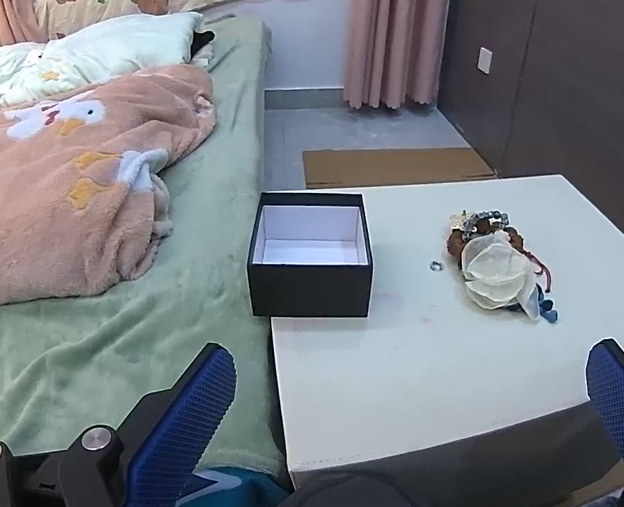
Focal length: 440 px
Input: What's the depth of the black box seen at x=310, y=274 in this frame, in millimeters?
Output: ~362mm.
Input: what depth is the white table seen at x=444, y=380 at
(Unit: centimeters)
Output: ~33.3cm.
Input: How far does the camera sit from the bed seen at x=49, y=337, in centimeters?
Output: ~37.3cm.
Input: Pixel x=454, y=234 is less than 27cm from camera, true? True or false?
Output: False.
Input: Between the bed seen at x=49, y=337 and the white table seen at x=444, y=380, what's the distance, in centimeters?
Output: ~36.7cm.
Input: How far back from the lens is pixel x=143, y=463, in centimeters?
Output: ~7.6cm.
